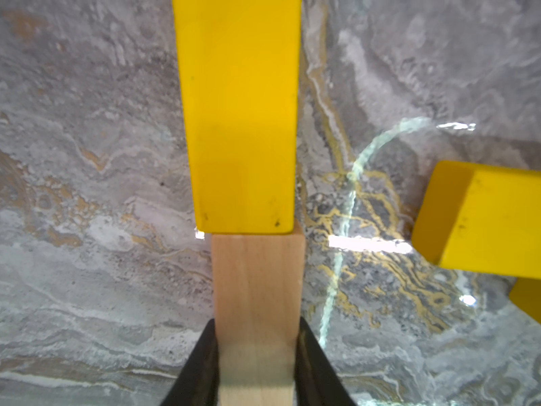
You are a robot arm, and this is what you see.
The plain tan wooden rectangular block at (258, 281) has a depth from the camera of 7.4 cm.
In camera coordinates, the bright yellow rectangular block at (240, 123) has a depth of 5.8 cm.
The segment joining the plain tan wooden rectangular block at (258, 281) and point (488, 370) has a length of 11.7 cm.
Measured from the camera, the closer of point (99, 293) and point (76, 54) is point (76, 54).
Between point (488, 370) and point (506, 121), the lens is nearest to point (506, 121).
The distance between the lens and point (221, 118) is 5.8 cm.
Point (421, 94) lies at roughly 7.1 cm from the camera.
